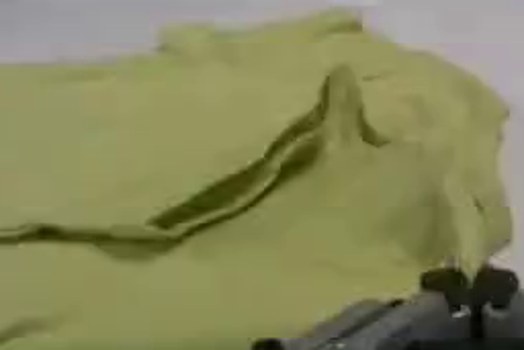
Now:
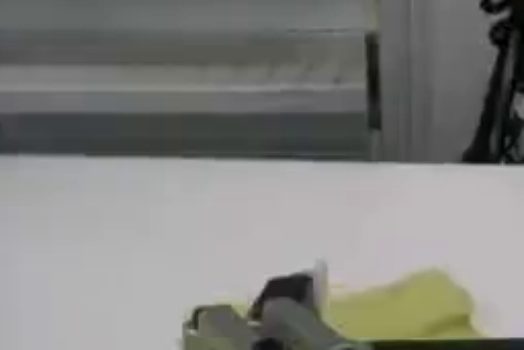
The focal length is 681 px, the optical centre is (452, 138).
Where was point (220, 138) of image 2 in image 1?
hidden
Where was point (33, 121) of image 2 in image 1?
out of view
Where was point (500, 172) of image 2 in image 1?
out of view
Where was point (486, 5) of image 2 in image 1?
out of view
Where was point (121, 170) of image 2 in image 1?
out of view
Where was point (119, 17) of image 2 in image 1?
out of view
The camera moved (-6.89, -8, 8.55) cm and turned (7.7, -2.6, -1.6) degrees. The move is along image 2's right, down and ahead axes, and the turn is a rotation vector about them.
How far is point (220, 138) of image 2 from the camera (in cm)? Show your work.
Same point in image 1: hidden, so can't triangulate
Depth by eye ≈ 139.1 cm
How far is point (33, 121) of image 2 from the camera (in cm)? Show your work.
Same point in image 1: out of view, so can't triangulate
Depth by eye ≈ 139.5 cm
